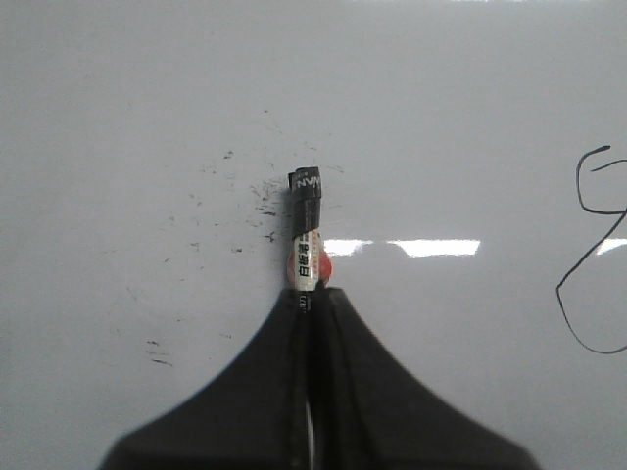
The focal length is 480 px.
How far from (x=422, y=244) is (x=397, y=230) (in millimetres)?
20

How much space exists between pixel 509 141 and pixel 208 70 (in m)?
0.222

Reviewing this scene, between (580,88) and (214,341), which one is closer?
(214,341)

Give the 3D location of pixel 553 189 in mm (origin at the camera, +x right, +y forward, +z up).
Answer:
(170, 344, 17)

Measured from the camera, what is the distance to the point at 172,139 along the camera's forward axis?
336 millimetres

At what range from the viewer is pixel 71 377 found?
320 millimetres

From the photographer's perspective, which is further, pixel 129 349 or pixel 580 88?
pixel 580 88

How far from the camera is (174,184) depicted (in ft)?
1.091

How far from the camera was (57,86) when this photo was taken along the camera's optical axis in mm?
338

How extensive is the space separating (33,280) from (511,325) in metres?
0.323

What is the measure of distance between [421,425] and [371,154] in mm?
287

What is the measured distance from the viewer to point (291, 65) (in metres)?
0.347

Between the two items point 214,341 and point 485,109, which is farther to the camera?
point 485,109

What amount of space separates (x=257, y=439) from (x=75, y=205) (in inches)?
12.31

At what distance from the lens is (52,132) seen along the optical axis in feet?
1.095

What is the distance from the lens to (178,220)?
0.329 meters

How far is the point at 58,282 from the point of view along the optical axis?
32.3 cm

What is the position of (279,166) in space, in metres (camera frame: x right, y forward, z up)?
(-0.024, 0.337, 0.033)

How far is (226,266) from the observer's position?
1.076 feet

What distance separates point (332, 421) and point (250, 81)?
0.297 metres

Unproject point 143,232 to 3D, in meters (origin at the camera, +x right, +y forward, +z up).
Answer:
(-0.116, 0.328, -0.013)
